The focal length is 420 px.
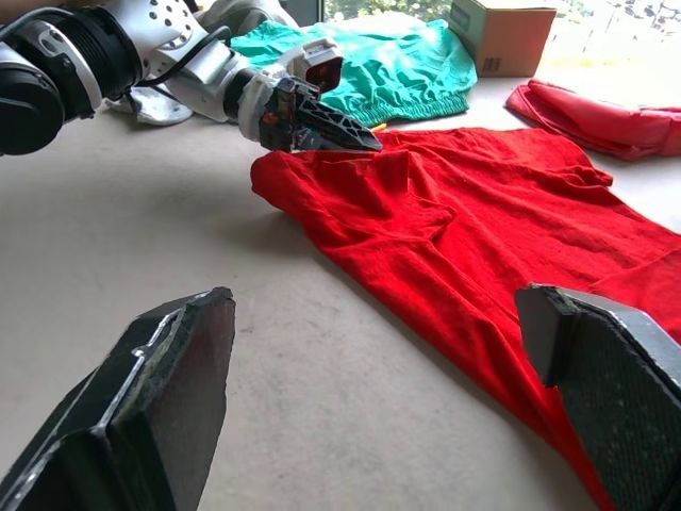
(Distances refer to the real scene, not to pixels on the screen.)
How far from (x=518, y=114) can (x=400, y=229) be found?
31.0 cm

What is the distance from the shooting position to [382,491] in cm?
20.2

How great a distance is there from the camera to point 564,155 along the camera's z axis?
1.461ft

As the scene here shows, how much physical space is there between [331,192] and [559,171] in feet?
0.758

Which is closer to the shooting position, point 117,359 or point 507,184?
point 117,359

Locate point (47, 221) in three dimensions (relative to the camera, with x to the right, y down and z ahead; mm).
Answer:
(-238, -25, 336)

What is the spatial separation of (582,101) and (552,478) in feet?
1.399

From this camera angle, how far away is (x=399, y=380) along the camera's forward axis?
24.3 centimetres

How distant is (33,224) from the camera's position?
1.091ft

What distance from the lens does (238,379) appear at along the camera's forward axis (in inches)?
9.48

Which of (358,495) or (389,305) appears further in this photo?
(389,305)

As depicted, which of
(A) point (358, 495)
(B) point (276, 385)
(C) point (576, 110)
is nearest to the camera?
(A) point (358, 495)

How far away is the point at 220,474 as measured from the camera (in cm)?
20.3

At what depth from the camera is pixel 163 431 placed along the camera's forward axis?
62 mm

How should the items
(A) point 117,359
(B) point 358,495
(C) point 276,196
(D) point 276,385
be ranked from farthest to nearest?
(C) point 276,196, (D) point 276,385, (B) point 358,495, (A) point 117,359

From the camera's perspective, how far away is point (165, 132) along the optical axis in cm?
46.0

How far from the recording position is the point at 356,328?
0.270 m

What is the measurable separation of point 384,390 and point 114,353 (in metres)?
0.193

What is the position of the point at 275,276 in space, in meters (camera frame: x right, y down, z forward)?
(-0.047, 0.017, 0.302)

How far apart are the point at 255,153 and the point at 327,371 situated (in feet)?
0.877

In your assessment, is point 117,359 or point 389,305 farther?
point 389,305

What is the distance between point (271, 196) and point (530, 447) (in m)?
0.244

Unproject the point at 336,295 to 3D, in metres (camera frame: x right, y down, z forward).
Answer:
(-0.002, 0.029, 0.290)
